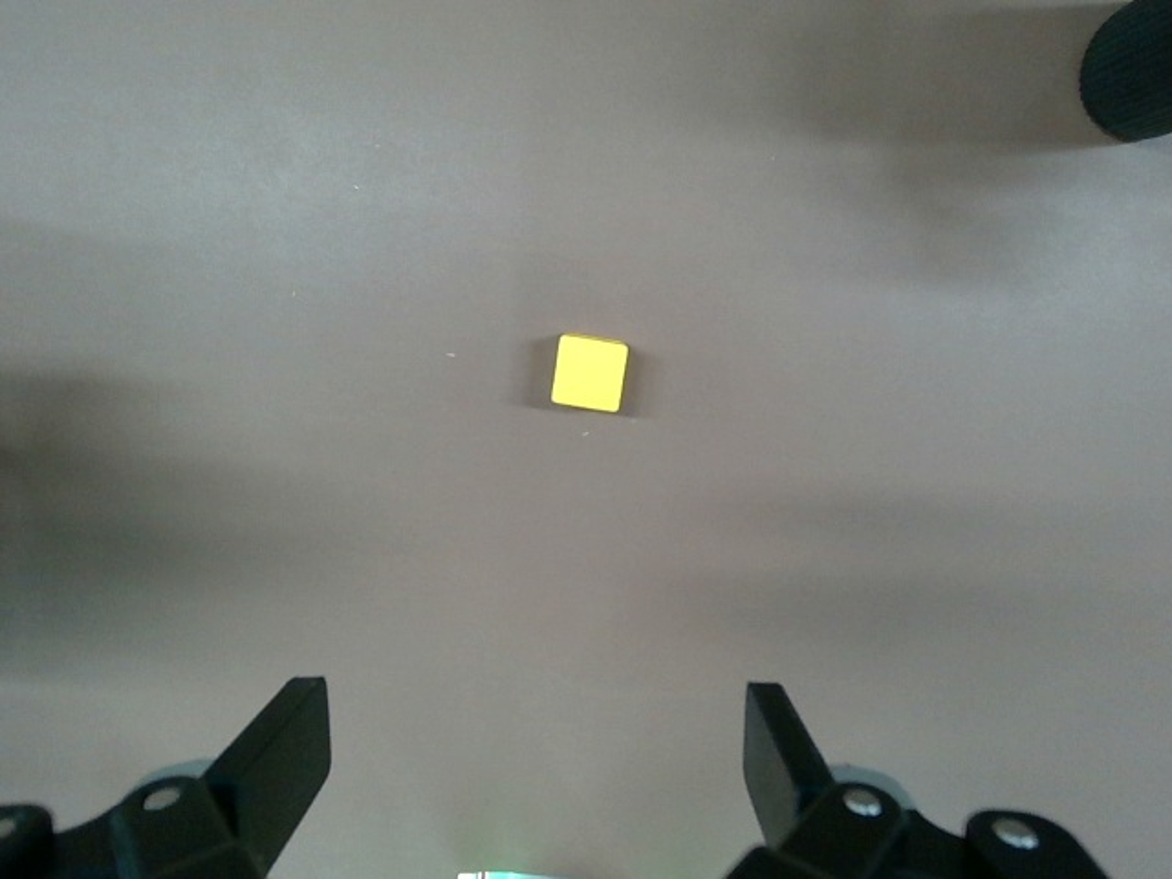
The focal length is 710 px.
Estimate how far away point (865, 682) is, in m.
0.612
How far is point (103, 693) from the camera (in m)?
0.620
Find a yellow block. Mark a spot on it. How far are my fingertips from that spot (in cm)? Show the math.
Where the fingertips would meet: at (543, 700), depth ≈ 16.4 cm
Yellow block: at (592, 365), depth ≈ 51.5 cm
Forward = object depth − fingertip depth = 51.5 − 16.4 = 35.1 cm
Right of the fingertips ≈ 1.2 cm
Down from the fingertips ≈ -11.6 cm
Straight-line distance = √(forward² + right² + down²) = √(35.1² + 1.2² + (-11.6)²) = 37.0 cm
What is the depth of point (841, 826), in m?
0.099
